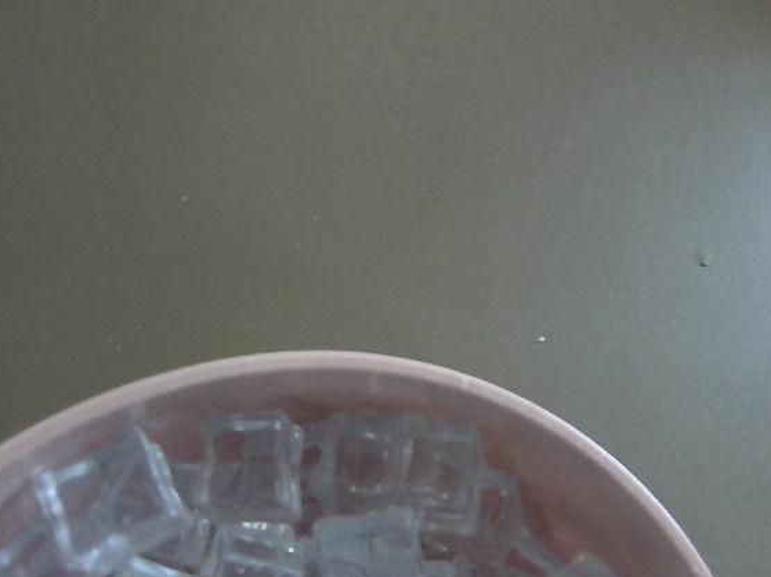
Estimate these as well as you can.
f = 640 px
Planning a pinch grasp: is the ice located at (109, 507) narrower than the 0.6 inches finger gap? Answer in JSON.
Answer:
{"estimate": false}
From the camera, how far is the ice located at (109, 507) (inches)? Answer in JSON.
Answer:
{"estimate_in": 5.4}
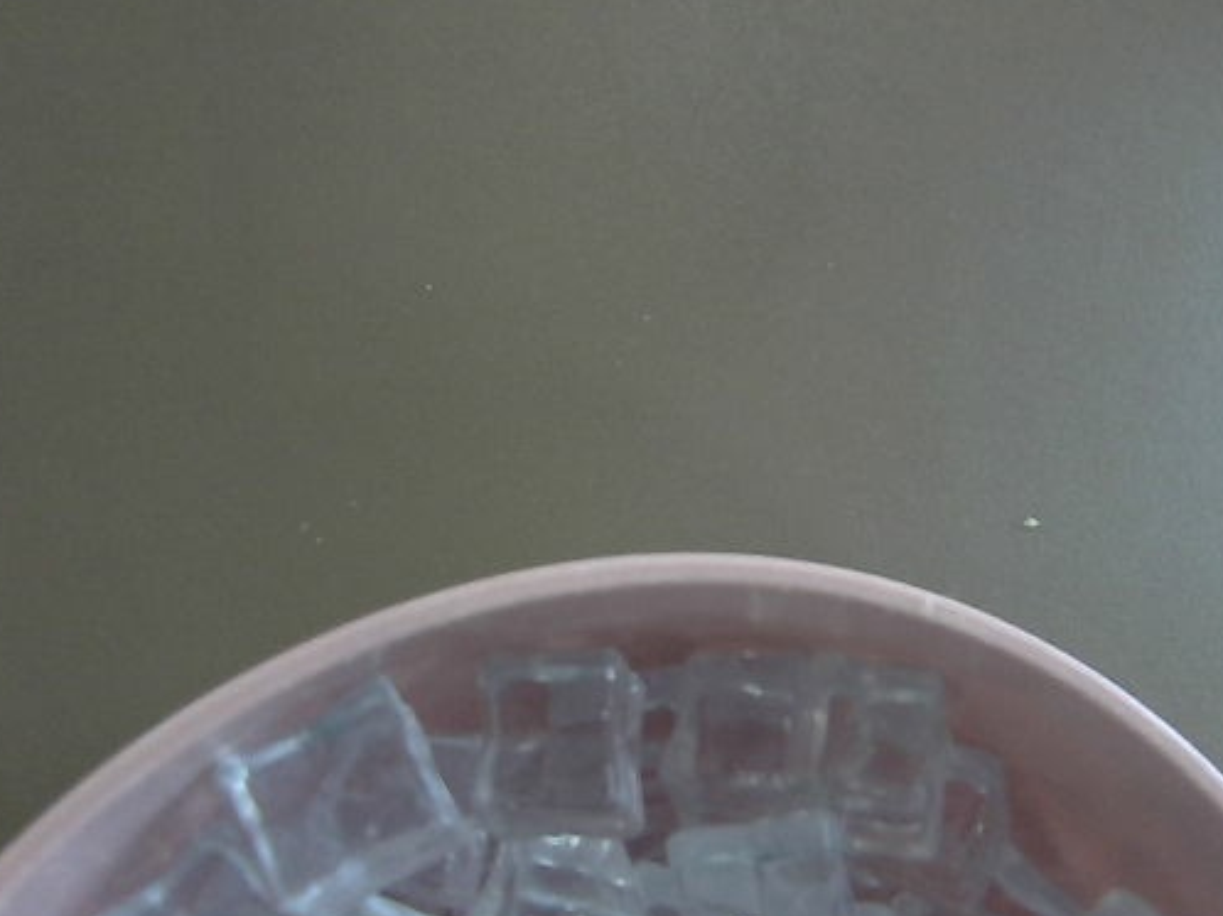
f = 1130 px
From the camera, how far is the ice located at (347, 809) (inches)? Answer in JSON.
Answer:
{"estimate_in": 5.8}
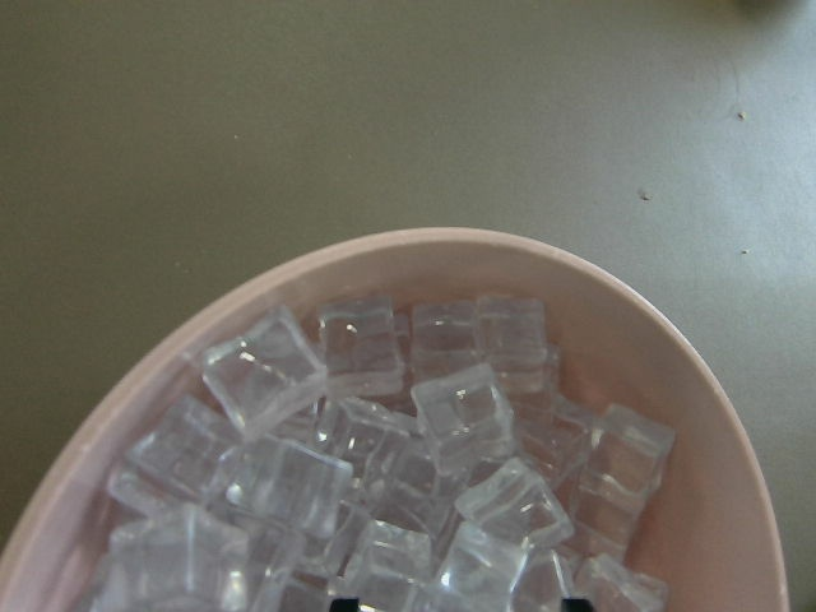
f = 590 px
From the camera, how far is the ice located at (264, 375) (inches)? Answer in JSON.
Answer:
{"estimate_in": 5.7}
